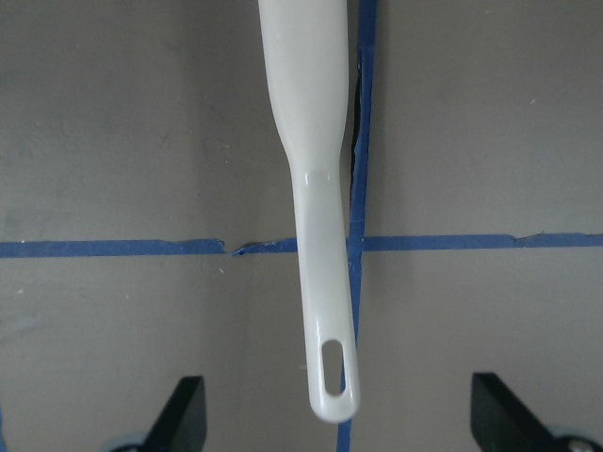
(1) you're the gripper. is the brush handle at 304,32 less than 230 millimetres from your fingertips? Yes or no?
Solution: Yes
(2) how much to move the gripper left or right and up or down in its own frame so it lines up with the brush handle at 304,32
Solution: Left: 12 millimetres, up: 140 millimetres
